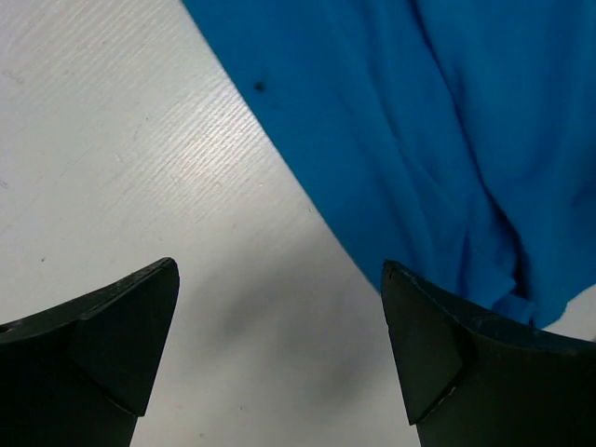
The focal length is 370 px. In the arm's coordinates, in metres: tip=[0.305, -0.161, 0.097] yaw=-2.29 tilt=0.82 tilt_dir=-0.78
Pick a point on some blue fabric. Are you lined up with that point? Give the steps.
Blue fabric: at (431, 121)
Going straight down, the gripper lands at: (275, 244)
Error right in the image ~ 0.096 m
Error up in the image ~ 0.077 m
Image right, in the arm's axes = (cos(yaw), sin(yaw)) = (cos(-2.29), sin(-2.29)) = (-0.659, -0.752)
Image up, in the arm's axes = (-sin(yaw), cos(yaw)) = (0.752, -0.659)
Move = error right * image right + error up * image up = 0.096 * (-0.659, -0.752) + 0.077 * (0.752, -0.659) = (-0.005, -0.123) m
New position = tip + move = (0.305, -0.161) + (-0.005, -0.123) = (0.300, -0.284) m
Distance to move = sqrt((-0.005)**2 + (-0.123)**2) = 0.123 m
Lined up (within 0.02 m)? 0.123 >= 0.02, so no
